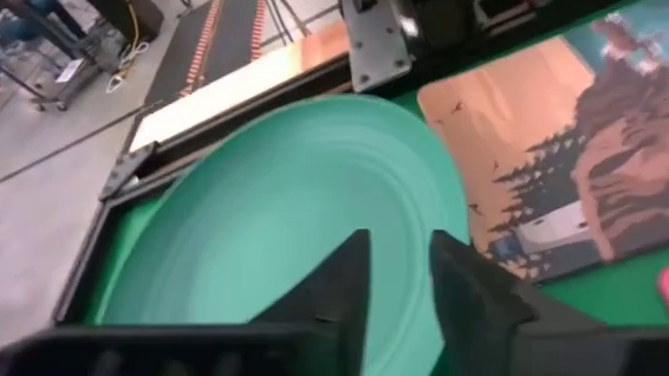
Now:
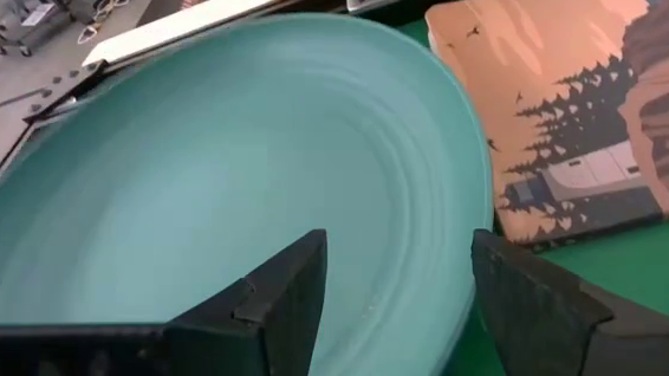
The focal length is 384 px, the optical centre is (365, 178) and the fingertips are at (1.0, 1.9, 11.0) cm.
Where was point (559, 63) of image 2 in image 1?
[525, 133]
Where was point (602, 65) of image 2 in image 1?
[559, 134]
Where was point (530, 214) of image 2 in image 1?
[507, 266]
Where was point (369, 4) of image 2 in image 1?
[370, 84]
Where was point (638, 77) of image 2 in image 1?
[587, 144]
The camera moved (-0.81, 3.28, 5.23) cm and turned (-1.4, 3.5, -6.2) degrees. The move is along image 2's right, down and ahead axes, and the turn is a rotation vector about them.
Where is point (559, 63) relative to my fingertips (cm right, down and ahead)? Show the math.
Same point in image 1: (525, 133)
Lens distortion: small
With the camera's turn undone = (525, 133) rotated by (1.4, -3.5, 6.2) degrees = (503, 141)
Disparity in y = 141 - 63 = 78 px
Pixels from centre = 141 - 178 = -37 px
Depth = (focal length * move down - pixels from centre * move ahead) / disparity = (384 * 3.28 - (-37) * 5.23) / 78 = (1259.52 - (-193.51)) / 78 = 1453.03 / 78 = 18.6 cm
Right of the camera = (x - centre x) * depth / focal length = (559 - 365) * 18.6 / 384 = 9.4 cm
Down from the camera = (y - centre y) * depth / focal length = (63 - 178) * 18.6 / 384 = -5.6 cm
Offset = (right, down, depth) - fingertips = (9.4, -5.6, 18.6) - (1.0, 1.9, 11.0) = (8.4, -7.5, 7.6) cm
Would the fingertips close on that exact spot? no
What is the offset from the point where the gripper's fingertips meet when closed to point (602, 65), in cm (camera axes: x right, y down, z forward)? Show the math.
Same point in image 1: (559, 134)
Lens distortion: small
With the camera's turn undone = (559, 134) rotated by (1.4, -3.5, 6.2) degrees = (535, 145)
Disparity in y = 145 - 65 = 80 px
Pixels from centre = 145 - 178 = -33 px
Depth = (focal length * move down - pixels from centre * move ahead) / disparity = (384 * 3.28 - (-33) * 5.23) / 80 = (1259.52 - (-172.59)) / 80 = 1432.11 / 80 = 17.9 cm
Right of the camera ~ 11.2 cm
Down from the camera ~ -5.3 cm
Offset = (right, down, depth) - fingertips = (11.2, -5.3, 17.9) - (1.0, 1.9, 11.0) = (10.2, -7.2, 6.9) cm
Would the fingertips close on that exact spot? no
